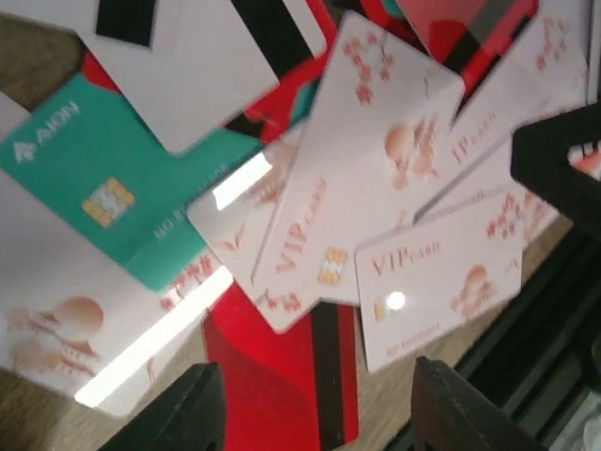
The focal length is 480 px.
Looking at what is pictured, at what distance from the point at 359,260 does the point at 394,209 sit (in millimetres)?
21

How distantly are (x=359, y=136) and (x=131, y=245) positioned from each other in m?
0.074

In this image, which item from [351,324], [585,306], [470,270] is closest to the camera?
[351,324]

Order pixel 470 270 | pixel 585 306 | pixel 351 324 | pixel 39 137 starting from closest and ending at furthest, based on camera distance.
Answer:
pixel 39 137, pixel 351 324, pixel 470 270, pixel 585 306

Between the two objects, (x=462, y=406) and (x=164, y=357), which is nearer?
(x=462, y=406)

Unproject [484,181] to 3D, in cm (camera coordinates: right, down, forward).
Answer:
(7.1, -1.7, 18.2)

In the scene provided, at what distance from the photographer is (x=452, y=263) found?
0.608ft

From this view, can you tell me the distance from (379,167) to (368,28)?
0.043 m

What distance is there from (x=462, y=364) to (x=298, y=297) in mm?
100

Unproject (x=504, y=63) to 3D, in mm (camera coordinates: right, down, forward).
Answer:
(75, -59, 170)

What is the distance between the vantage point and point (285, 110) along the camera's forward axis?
0.135 meters

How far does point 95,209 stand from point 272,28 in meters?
0.066

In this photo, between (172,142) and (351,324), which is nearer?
(172,142)

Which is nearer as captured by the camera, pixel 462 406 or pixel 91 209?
pixel 462 406

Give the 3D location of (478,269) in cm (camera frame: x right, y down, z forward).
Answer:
(7.3, 1.8, 19.4)

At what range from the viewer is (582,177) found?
4.52 inches

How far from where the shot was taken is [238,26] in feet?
0.400

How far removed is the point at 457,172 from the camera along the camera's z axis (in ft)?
0.569

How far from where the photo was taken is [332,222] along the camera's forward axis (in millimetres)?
153

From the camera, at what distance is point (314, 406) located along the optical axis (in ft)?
0.562

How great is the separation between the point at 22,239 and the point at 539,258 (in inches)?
8.11

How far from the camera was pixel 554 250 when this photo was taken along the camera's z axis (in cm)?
22.4

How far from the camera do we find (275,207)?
0.142 metres
